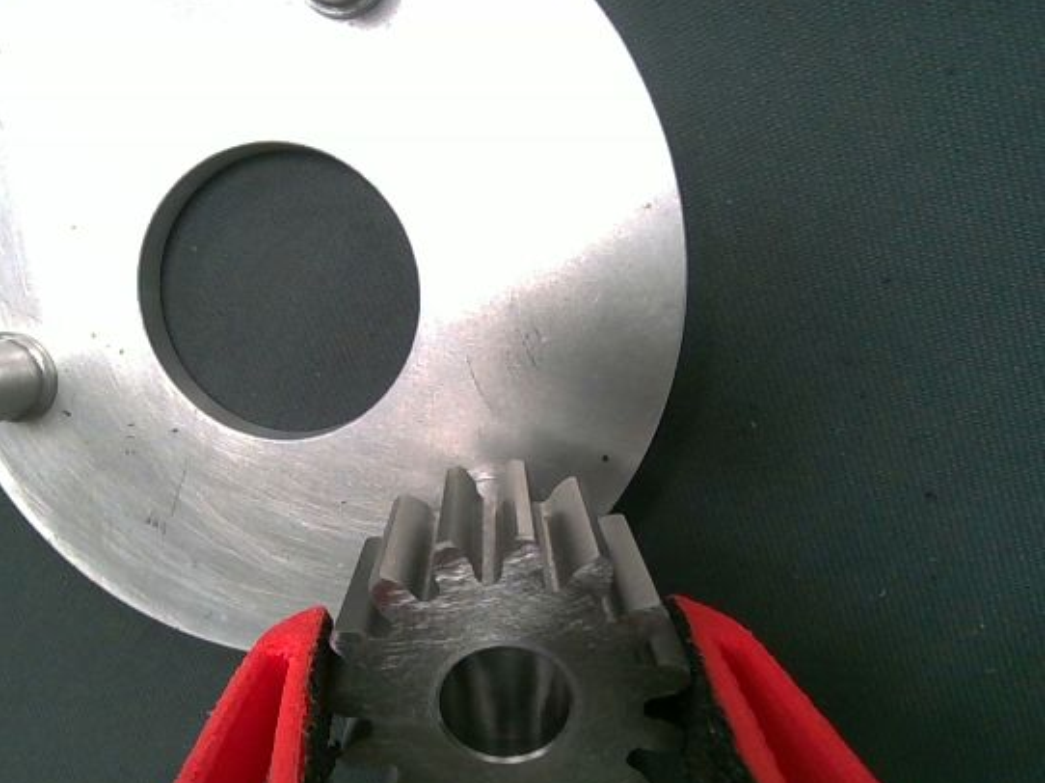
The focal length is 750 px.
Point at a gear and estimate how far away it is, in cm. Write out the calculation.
Pixel: (508, 643)
Endpoints: (344, 604), (656, 697)
Span in pixels = sqrt((656 - 344)**2 + (697 - 604)**2) = 326 px
Real span ~ 3.7 cm
Depth = focal length * real span / span in pixels = 750 * 3.7 / 326 = 8.5 cm
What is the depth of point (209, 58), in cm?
12.1
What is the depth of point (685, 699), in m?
0.08
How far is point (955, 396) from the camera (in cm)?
12.3
